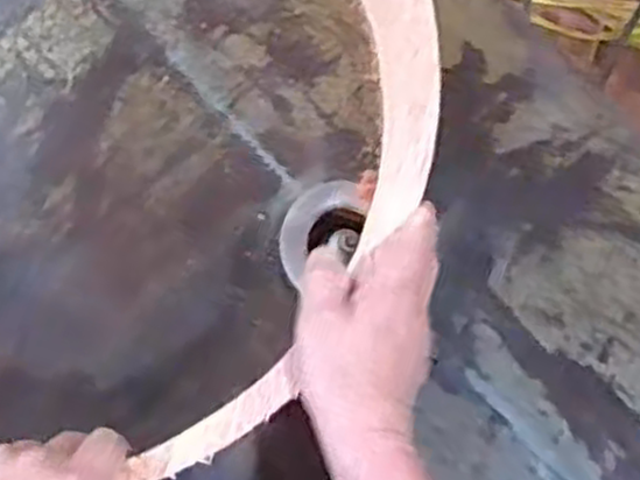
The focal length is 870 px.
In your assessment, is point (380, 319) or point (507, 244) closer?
point (380, 319)

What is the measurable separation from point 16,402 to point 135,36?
0.913ft

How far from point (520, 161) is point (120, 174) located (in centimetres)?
29.2

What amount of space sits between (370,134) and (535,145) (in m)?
0.122

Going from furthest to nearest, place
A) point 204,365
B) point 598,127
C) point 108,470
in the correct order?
point 598,127 → point 204,365 → point 108,470

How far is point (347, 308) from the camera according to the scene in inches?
19.57

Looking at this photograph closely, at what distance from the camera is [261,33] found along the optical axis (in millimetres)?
650

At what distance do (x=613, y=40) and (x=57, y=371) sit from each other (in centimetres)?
116.7

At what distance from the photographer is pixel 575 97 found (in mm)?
675

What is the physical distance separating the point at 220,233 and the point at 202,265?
0.086 feet

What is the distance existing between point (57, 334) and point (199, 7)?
10.51 inches

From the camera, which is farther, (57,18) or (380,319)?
(57,18)

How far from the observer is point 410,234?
536mm

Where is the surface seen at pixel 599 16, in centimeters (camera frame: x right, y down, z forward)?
(45.6, -37.0, 145.4)

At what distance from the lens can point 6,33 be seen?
627 millimetres

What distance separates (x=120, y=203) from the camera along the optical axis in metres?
0.607

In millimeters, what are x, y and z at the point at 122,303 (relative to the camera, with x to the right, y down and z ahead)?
(-137, 44, 593)

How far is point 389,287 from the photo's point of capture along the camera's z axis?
1.678 feet

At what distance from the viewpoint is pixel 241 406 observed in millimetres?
509

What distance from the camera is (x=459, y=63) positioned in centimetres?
65.5

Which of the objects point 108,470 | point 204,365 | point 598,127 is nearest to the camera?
point 108,470

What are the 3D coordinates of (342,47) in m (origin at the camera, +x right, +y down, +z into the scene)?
(0.016, -0.148, 0.657)
